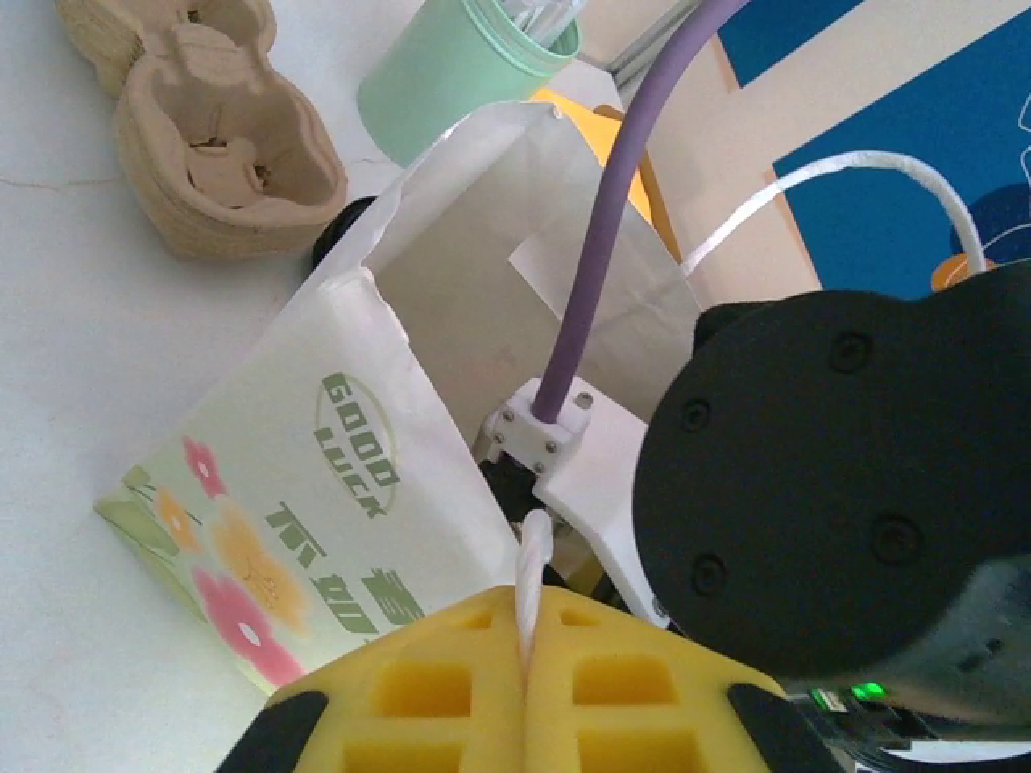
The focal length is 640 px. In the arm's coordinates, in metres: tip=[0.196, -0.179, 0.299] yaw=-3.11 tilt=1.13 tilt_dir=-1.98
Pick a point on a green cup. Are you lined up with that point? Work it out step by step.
Green cup: at (463, 57)
Going straight down, the gripper lands at: (100, 695)
Gap right in the picture: about 0.089 m
Gap up in the picture: about 0.403 m
Picture right, in the arm's axes = (cos(yaw), sin(yaw)) = (cos(-3.11), sin(-3.11)) = (-1.000, -0.032)
Picture up, in the arm's axes = (-sin(yaw), cos(yaw)) = (0.032, -1.000)
Move = gap right * picture right + gap up * picture up = 0.089 * (-1.000, -0.032) + 0.403 * (0.032, -1.000) = (-0.076, -0.406) m
New position = tip + move = (0.196, -0.179) + (-0.076, -0.406) = (0.120, -0.585) m
Distance to move = sqrt((-0.076)^2 + (-0.406)^2) = 0.413 m
Lined up (within 0.02 m)? 0.413 >= 0.02, so no
